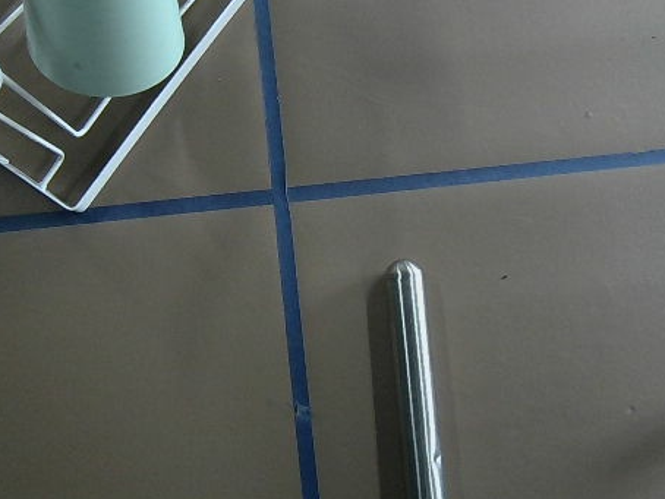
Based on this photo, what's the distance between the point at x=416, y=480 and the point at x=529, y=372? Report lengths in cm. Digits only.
10

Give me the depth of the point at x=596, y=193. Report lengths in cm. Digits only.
43

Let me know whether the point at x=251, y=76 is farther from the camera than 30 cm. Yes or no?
yes

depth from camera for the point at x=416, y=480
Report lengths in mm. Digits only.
407

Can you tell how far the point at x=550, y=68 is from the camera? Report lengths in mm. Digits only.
436

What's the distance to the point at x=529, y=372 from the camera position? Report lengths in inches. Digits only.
17

